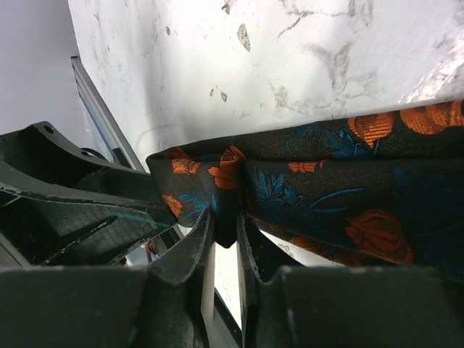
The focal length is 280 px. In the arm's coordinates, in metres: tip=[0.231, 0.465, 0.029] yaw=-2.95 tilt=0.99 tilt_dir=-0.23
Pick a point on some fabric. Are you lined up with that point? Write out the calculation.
Fabric: at (361, 190)
Where the gripper would land if it went straight down: (252, 203)
Offset right in the picture ~ 0.063 m
Offset up in the picture ~ 0.045 m
Picture right, in the arm's axes = (cos(yaw), sin(yaw)) = (cos(-2.95), sin(-2.95)) = (-0.982, -0.190)
Picture up, in the arm's axes = (-sin(yaw), cos(yaw)) = (0.190, -0.982)
Move = offset right * picture right + offset up * picture up = 0.063 * (-0.982, -0.190) + 0.045 * (0.190, -0.982) = (-0.053, -0.056) m
Target = tip + move = (0.231, 0.465) + (-0.053, -0.056) = (0.178, 0.409) m
Length of the move = sqrt((-0.053)**2 + (-0.056)**2) = 0.077 m
Lined up (within 0.02 m)? 0.077 >= 0.02, so no
